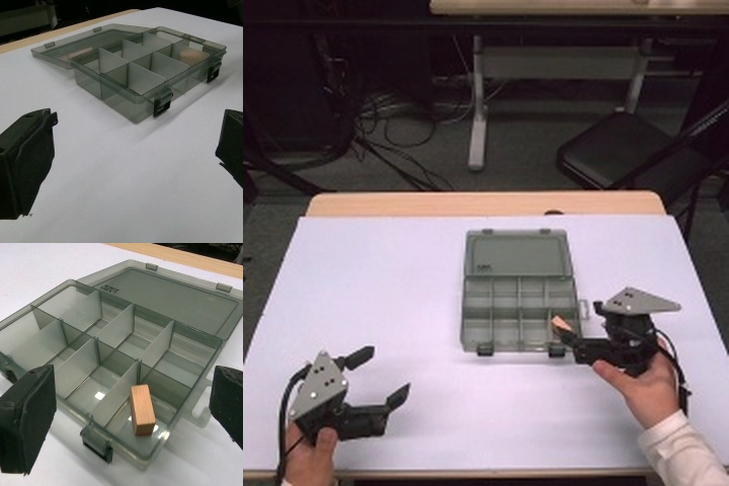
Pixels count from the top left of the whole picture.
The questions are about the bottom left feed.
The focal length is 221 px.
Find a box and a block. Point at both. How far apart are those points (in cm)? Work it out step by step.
Box: pixel (67, 344), depth ≈ 25.1 cm
Block: pixel (133, 392), depth ≈ 18.4 cm
Offset across the image ≈ 8.3 cm
Depth offset = 25.1 - 18.4 = 6.7 cm
Distance = √(offset across the image² + depth offset²) = √(8.3² + 6.7²) = 10.7 cm
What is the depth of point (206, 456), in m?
0.174
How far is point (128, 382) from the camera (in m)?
0.187
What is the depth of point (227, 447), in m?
0.177
